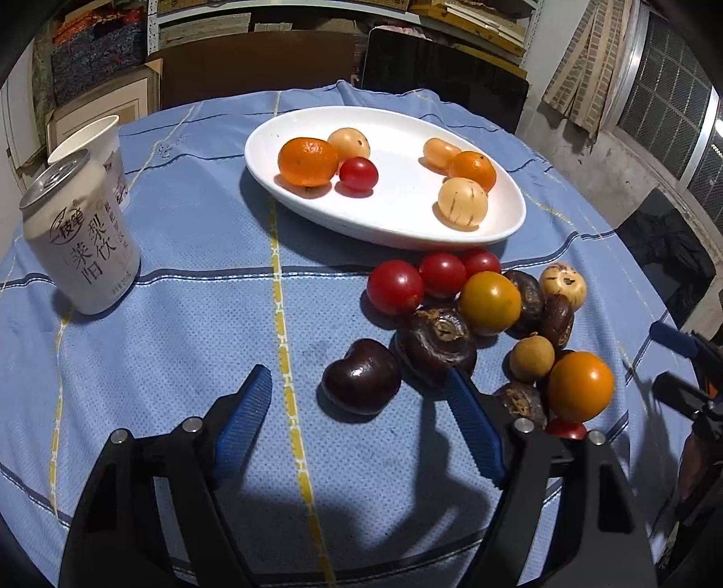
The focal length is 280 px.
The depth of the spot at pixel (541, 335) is 0.142 metres.
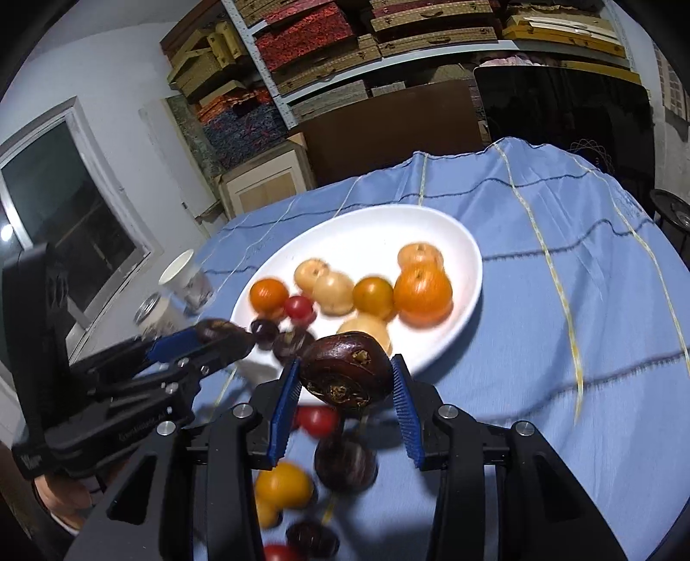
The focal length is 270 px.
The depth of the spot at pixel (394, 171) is 0.496 metres.
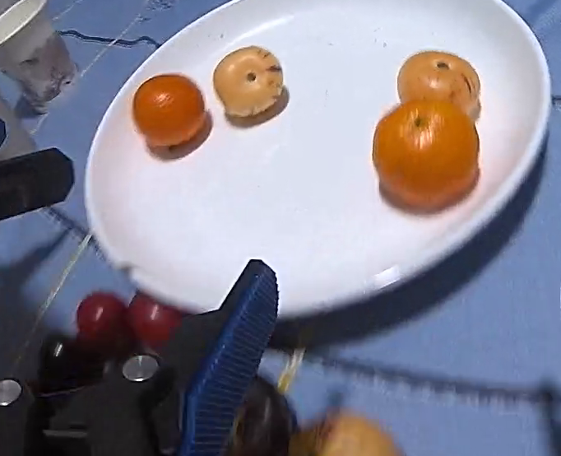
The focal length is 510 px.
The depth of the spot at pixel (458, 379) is 0.182 metres.
